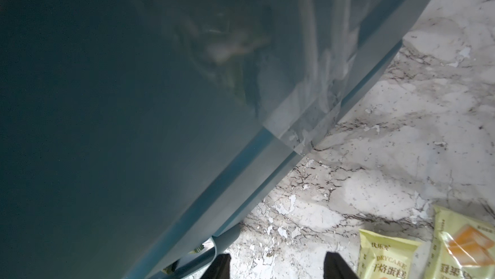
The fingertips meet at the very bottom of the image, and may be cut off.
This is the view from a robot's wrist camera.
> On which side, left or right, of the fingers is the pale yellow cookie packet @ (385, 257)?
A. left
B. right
B
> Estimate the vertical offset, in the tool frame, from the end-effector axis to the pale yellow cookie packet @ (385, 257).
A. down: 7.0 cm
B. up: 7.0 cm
A
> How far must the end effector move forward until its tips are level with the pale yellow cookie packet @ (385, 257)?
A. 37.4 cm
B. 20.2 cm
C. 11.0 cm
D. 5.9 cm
D
